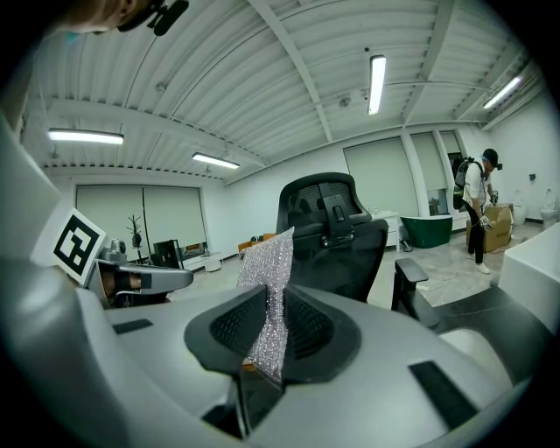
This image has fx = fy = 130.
The distance between the camera and the spot at pixel (241, 308) comes out to 7 centimetres.
Comparing how far the spot at pixel (316, 205) and the spot at pixel (332, 106) are from the camera, the nearer is the spot at pixel (316, 205).
The distance between the camera and the spot at pixel (397, 223) comes out to 220 centimetres.
The camera sees the spot at pixel (162, 180) at a depth of 266 centimetres.
Relative to the camera, the spot at pixel (278, 122) sits at a depth of 215 centimetres.
